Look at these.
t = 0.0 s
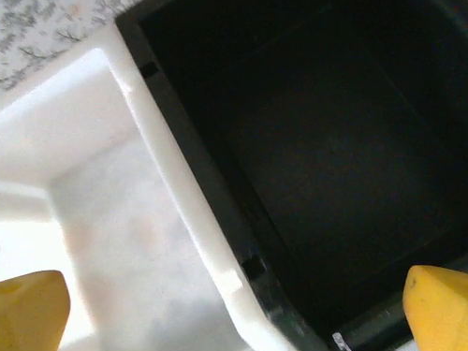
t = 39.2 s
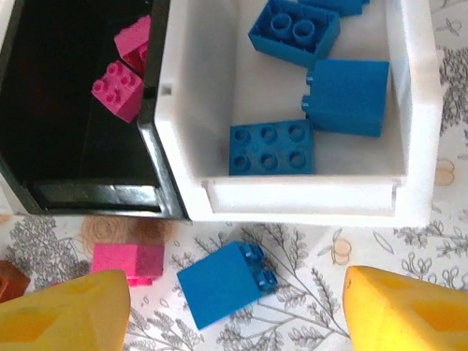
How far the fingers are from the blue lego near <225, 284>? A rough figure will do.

approximately 0.10 m

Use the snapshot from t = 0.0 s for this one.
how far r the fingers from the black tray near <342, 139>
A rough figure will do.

approximately 0.13 m

